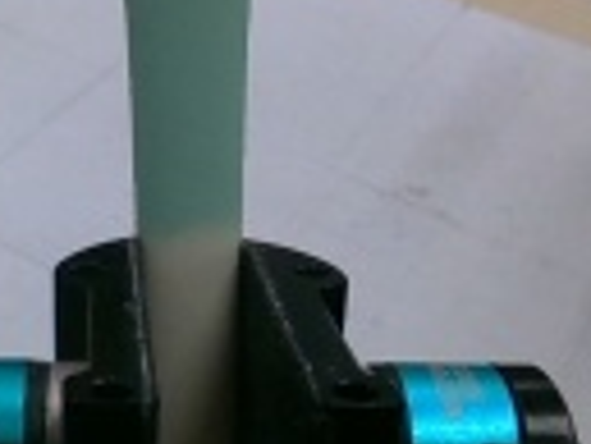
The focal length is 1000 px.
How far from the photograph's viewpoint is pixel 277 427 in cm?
8.9

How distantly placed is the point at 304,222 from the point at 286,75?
4.57 inches

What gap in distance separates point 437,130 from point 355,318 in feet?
0.481

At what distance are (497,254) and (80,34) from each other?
24.3cm

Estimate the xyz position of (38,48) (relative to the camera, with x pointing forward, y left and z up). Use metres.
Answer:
(0.513, 0.135, 0.092)

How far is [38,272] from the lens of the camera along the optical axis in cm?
39.2

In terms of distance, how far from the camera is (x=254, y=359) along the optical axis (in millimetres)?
97

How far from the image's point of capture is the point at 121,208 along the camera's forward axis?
430 millimetres

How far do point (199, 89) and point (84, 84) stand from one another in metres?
0.417

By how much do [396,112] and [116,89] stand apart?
0.142 metres

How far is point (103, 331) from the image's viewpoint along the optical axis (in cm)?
8.8

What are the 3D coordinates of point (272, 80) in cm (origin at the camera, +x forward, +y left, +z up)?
(52.9, 1.4, 7.3)

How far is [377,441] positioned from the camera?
79 mm

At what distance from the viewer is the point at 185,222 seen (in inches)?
3.88

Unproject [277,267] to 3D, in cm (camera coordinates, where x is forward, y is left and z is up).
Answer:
(10.1, 0.2, -0.5)

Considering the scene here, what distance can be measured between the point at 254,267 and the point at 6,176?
1.164ft

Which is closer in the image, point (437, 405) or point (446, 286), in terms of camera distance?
point (437, 405)

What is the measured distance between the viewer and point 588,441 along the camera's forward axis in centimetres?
38.5

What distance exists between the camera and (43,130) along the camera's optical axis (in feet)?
1.512
